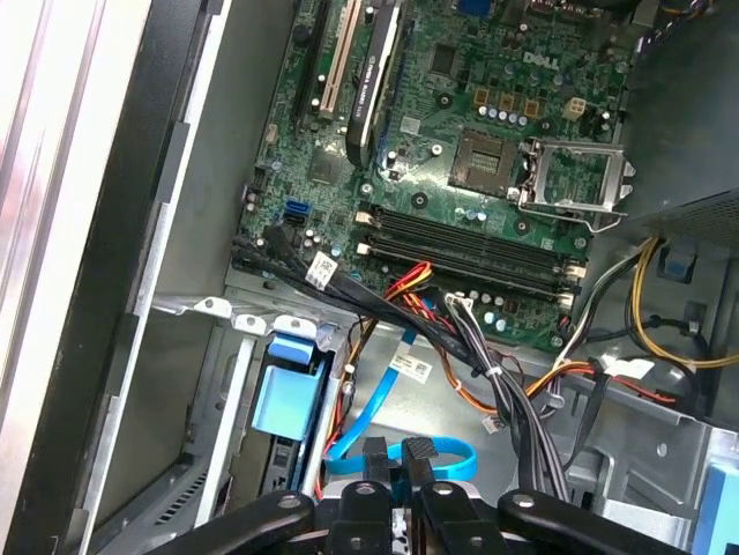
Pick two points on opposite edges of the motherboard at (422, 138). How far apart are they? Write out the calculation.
Actual size ≈ 25.0 cm
Endpoints: (273, 96), (621, 195)
Size in pixels = sqrt((621 - 273)^2 + (195 - 96)^2) = 362 px
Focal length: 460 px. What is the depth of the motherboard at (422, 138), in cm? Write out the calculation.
Distance = focal length * actual size / size in pixels = 460 * 25.0 / 362 = 31.8 cm
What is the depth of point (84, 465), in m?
0.170
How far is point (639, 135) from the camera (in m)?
0.308
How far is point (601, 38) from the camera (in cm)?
32.9
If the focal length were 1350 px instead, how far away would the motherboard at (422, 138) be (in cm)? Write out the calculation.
Distance = focal length * actual size / size in pixels = 1350 * 25.0 / 362 = 93.2 cm
